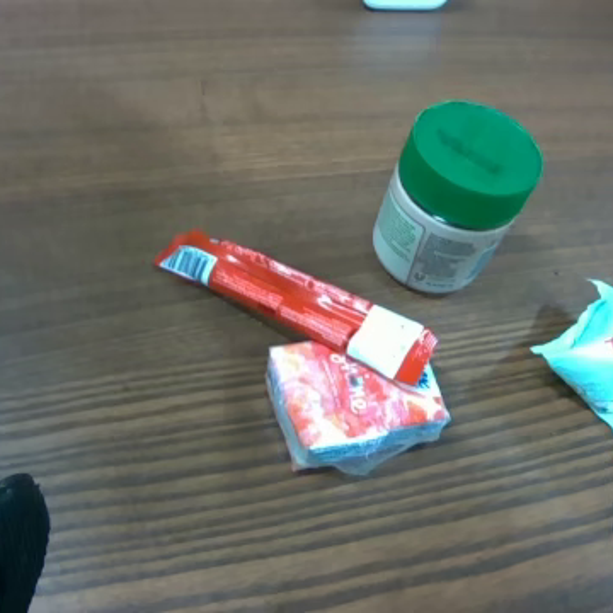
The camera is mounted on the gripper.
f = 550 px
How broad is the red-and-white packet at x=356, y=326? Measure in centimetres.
2.5 cm.
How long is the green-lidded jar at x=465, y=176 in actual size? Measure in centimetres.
10.0 cm.
